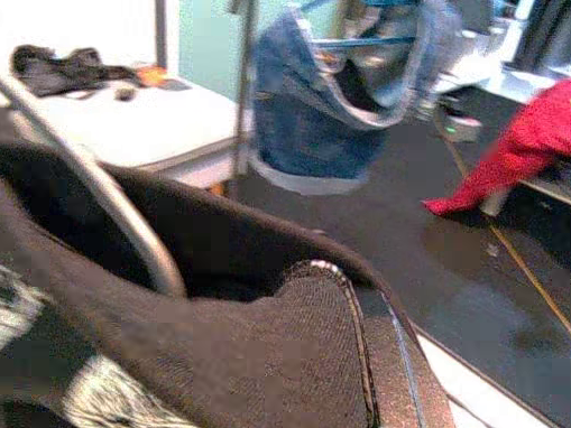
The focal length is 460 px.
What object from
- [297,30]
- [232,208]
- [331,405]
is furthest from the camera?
[297,30]

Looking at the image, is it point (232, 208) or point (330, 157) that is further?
point (330, 157)

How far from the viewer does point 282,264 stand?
108mm

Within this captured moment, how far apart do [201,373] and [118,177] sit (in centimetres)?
7.4

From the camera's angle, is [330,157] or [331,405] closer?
[331,405]

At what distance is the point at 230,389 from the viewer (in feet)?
0.208

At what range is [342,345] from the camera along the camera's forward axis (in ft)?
0.240

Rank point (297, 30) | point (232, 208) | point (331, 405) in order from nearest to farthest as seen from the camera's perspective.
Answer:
point (331, 405), point (232, 208), point (297, 30)

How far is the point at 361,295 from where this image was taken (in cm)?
9.0

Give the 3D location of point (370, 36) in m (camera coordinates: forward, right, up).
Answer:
(0.636, 0.118, 0.246)

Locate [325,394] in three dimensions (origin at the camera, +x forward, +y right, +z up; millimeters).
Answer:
(65, 6, -26)

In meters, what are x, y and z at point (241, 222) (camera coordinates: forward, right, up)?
(0.111, -0.011, -0.002)

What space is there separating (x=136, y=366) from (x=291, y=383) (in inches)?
0.90

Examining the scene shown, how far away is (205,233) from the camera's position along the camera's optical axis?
117 millimetres

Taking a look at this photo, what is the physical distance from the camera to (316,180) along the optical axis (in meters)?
0.756

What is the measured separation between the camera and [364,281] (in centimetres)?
9.4

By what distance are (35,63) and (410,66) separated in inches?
43.40

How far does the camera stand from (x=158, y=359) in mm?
67

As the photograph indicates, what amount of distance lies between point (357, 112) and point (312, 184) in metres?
0.179

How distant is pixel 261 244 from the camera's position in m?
0.110

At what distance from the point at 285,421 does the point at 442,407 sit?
0.024 m
